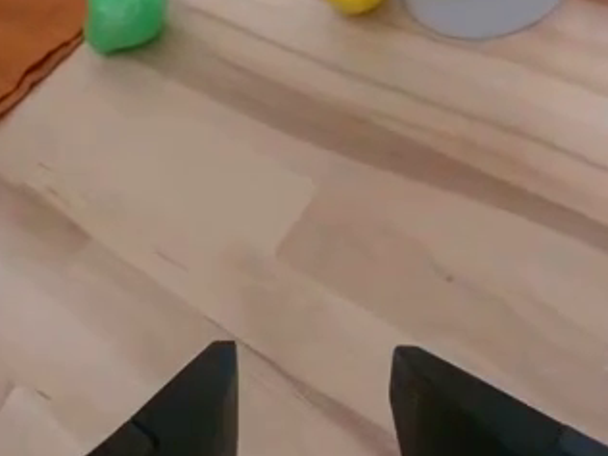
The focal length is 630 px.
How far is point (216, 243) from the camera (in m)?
0.35
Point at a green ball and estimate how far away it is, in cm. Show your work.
Location: (127, 2)
Edge pixels: (89, 6), (166, 6)
Size in the image = 166 - 89 = 77 px
Actual size ≈ 4.8 cm
Distance from the camera = focal length · actual size / size in the image = 630 · 4.8 / 77 = 39.3 cm
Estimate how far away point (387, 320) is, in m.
0.30
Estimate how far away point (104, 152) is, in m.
0.40
